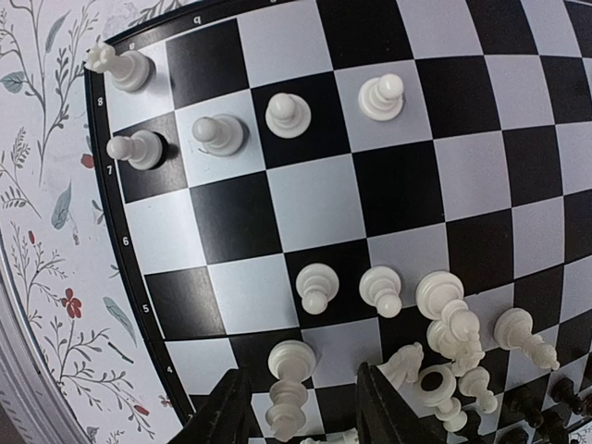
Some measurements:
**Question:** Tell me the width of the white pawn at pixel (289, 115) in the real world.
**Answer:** In reality, the white pawn at pixel (289, 115) is 1.6 centimeters wide.

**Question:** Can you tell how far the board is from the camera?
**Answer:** The z-distance from the camera to the board is 10.8 centimeters.

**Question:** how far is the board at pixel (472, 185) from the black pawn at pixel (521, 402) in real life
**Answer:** Measured in 3D, the distance from the black pawn at pixel (521, 402) to the board at pixel (472, 185) is 11.6 centimeters.

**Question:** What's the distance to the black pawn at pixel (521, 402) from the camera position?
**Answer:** The camera sees the black pawn at pixel (521, 402) at a depth of 11.4 centimeters.

